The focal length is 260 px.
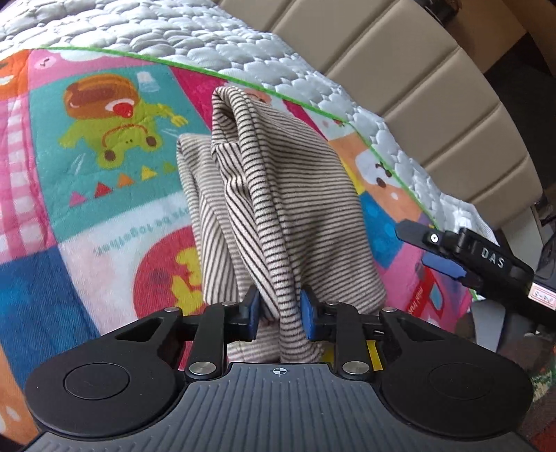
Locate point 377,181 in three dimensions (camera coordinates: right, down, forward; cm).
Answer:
(17.0, -8.3, 41.9)

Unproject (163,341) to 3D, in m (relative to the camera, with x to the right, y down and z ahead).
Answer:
(-0.036, 0.035, 0.071)

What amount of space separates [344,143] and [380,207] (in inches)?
5.09

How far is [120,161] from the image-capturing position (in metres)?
0.19

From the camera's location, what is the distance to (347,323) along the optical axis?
8.3 centimetres

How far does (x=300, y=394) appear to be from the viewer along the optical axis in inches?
2.05

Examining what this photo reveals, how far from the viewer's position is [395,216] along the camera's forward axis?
389 millimetres

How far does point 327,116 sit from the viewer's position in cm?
43.3

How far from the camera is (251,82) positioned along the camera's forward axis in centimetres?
35.8

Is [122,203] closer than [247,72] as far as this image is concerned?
Yes

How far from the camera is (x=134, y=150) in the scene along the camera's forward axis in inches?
8.14

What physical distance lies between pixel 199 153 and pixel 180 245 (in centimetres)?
7.6

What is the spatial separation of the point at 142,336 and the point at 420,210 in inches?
18.77

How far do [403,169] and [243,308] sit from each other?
1.822 ft

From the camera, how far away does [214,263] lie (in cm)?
15.5

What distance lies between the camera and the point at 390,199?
1.335 feet

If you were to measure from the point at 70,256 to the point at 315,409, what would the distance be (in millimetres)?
182

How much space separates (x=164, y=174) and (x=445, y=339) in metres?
0.23

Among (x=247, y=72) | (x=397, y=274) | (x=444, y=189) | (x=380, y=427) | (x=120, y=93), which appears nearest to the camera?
(x=380, y=427)

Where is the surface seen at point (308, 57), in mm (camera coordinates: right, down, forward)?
(77, -443, 560)

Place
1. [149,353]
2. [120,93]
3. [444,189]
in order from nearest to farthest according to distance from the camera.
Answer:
1. [149,353]
2. [120,93]
3. [444,189]

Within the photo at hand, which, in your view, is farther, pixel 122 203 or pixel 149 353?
pixel 122 203

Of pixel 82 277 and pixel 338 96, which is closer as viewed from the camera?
pixel 82 277
